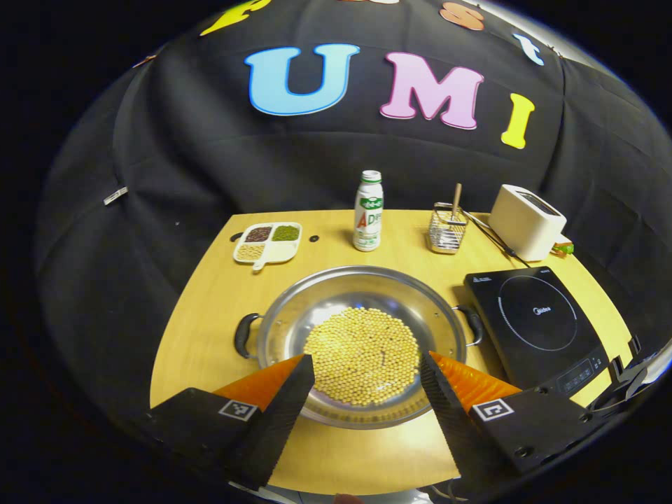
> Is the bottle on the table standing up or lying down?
The bottle is standing upright.
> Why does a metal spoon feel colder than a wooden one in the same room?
Metal conducts heat away from your hand faster than wood does, so it feels colder even at the same temperature.
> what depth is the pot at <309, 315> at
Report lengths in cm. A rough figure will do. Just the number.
35
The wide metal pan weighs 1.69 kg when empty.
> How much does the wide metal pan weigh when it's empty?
1.69 kg
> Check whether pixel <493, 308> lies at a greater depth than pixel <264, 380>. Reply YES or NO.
YES.
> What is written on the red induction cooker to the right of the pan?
The cooker is black rather than red, and it has the word Midea on it.
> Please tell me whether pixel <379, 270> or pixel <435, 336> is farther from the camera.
pixel <379, 270>
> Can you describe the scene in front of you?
A light wooden table stands in front of a black cloth backdrop with colourful letters on it. On the table are a wide two-handled metal pan, a divided white dish, a white and green bottle, a small wire basket, a white toaster-like appliance and a black cooktop. Two gripper fingers with orange parts reach in from the bottom of your view.
